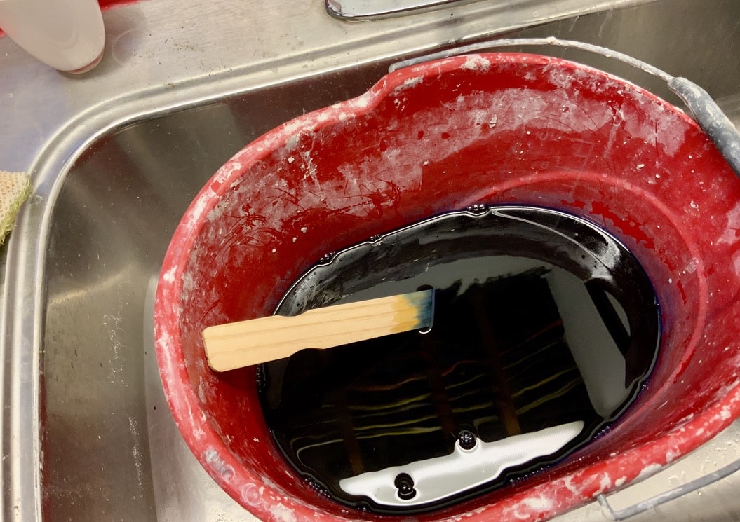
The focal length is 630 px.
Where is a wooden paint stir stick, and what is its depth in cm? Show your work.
Pixel: (313, 330)
Edge pixels: (207, 349), (431, 305)
Size in the image = √((431 − 207)² + (349 − 305)²) = 228 px
Real size ≈ 15.5 cm
Depth = focal length × real size / size in the image = 630 × 15.5 / 228 = 42.8 cm
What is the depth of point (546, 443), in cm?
46.5
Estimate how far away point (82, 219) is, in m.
0.463
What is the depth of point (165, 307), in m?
0.368
